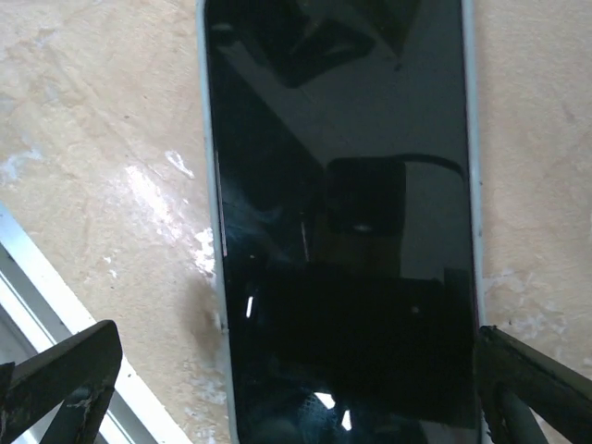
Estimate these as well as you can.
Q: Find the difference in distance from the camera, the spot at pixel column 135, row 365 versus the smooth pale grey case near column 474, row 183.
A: 2.1cm.
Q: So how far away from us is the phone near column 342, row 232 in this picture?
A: 10.4cm.
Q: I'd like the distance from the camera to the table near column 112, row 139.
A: 12.0cm.
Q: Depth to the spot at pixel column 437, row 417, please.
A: 10.4cm.
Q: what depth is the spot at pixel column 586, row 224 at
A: 10.0cm.
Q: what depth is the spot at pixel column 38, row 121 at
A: 12.4cm.
